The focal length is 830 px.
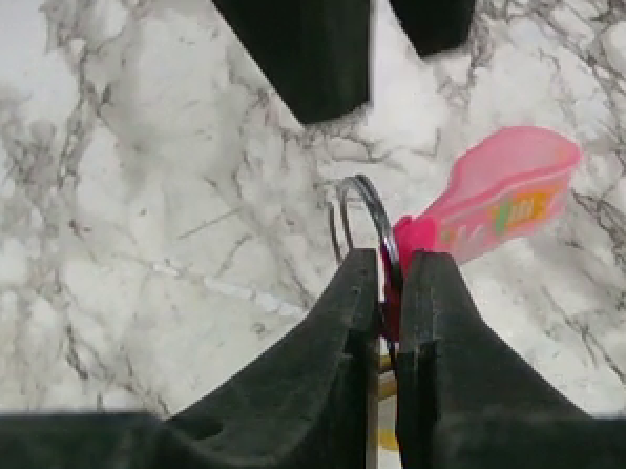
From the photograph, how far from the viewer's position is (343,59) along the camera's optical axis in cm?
10.9

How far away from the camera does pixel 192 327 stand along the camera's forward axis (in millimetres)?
376

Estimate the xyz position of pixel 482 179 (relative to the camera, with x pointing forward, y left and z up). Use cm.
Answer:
(17.8, -3.7, 1.2)

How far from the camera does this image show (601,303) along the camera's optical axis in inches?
13.08

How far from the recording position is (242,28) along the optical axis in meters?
0.12

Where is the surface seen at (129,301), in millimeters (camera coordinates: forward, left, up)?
(392, 81, -29)

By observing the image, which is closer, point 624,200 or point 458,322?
point 458,322

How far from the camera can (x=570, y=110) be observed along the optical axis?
1.284 ft

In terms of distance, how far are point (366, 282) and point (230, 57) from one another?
365 mm

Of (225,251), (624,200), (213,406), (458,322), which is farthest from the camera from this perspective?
(225,251)

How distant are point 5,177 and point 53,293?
8.7 centimetres

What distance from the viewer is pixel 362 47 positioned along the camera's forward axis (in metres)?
0.11

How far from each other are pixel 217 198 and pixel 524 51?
0.17 m

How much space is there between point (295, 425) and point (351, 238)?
1.005 feet

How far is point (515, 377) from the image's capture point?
0.285 ft

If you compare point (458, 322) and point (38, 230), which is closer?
point (458, 322)

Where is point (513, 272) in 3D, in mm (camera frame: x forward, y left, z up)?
(351, -86, -16)

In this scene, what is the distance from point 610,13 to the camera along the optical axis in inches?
16.59

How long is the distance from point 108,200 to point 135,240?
1.26 inches

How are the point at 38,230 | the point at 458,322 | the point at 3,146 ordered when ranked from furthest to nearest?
the point at 3,146, the point at 38,230, the point at 458,322

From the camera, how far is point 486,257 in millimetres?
358

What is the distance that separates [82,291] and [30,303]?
2.5 cm

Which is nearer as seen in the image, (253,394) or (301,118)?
(253,394)
